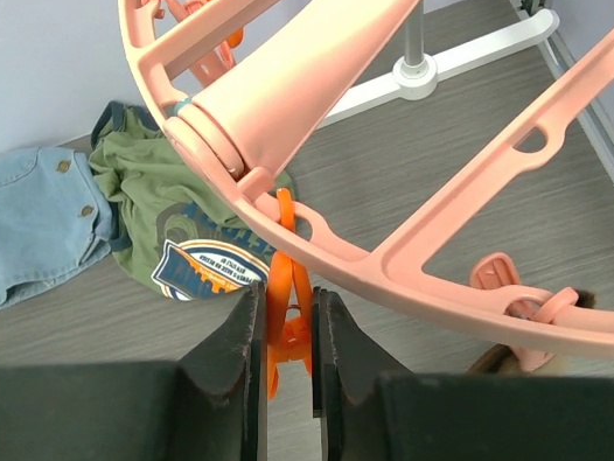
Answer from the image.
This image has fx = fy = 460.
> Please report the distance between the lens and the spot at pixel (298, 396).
49.7 cm.
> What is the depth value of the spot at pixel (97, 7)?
56.1 cm.
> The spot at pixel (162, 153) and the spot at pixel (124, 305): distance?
20.5 cm.
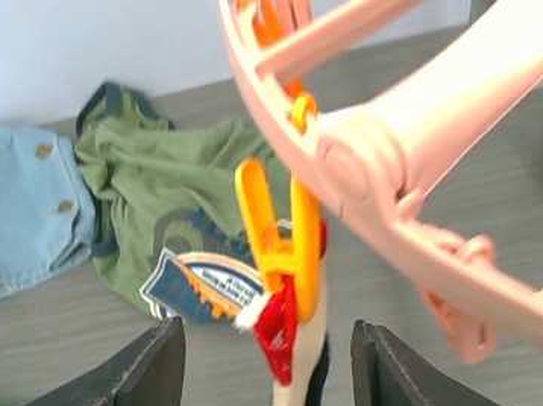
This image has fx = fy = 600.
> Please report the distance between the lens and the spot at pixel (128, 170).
66.8 cm.
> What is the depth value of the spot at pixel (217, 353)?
60.0 cm.
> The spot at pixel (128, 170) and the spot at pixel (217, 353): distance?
22.7 cm.
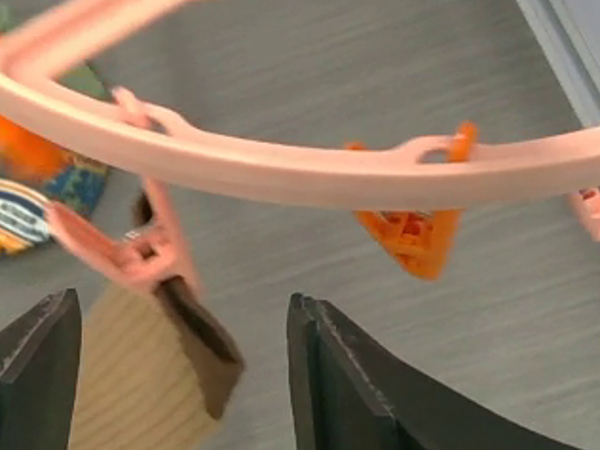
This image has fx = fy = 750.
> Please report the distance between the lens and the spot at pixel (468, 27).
64.2 cm.
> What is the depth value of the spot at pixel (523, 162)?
16.2 cm.
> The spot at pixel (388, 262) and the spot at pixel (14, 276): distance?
30.1 cm.
